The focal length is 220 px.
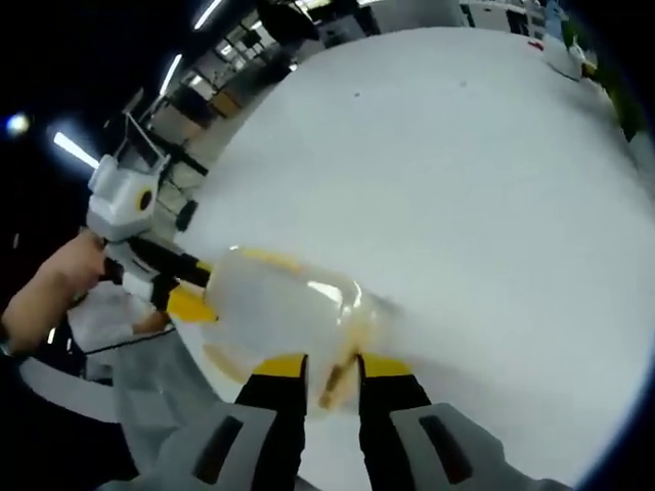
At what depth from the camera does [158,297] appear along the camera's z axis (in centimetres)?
13.9

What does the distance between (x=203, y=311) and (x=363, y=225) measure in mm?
184

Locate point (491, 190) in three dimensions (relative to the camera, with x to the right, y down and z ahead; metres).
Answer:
(0.166, -0.064, 0.173)

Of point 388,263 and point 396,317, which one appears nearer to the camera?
point 396,317

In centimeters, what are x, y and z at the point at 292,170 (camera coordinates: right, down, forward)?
(-6.6, -13.8, 34.3)

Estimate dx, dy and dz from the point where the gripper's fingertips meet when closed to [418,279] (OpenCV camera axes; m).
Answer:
(0.068, -0.030, 0.058)

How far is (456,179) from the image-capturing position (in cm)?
19.7

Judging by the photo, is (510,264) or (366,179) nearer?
(510,264)

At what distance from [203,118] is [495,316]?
5440 mm

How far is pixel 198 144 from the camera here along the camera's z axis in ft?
11.64

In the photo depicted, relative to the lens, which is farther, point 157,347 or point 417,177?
point 157,347

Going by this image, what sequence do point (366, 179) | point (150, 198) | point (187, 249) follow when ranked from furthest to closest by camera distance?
point (187, 249) > point (366, 179) > point (150, 198)

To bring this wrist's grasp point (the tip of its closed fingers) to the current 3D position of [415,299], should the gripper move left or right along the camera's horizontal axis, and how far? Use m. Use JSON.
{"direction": "right", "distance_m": 0.063}

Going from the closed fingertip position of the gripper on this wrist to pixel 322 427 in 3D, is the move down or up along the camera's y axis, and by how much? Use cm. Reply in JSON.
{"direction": "down", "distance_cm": 12.3}

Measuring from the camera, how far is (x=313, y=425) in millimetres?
174

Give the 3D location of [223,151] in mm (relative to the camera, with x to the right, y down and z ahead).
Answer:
(-367, -343, 618)

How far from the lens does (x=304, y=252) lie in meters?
0.26

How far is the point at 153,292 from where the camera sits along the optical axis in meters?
0.14

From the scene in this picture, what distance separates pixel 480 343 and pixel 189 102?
17.884 feet

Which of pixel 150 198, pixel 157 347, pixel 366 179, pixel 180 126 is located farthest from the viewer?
pixel 180 126

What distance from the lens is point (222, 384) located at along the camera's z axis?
0.25 m

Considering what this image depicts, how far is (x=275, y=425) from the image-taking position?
50 mm

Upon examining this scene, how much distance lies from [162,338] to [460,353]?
0.53 m

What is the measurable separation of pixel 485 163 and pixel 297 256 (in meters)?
0.25

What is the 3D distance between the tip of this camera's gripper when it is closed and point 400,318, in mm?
73

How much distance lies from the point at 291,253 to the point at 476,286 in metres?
0.21

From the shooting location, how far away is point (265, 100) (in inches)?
26.04
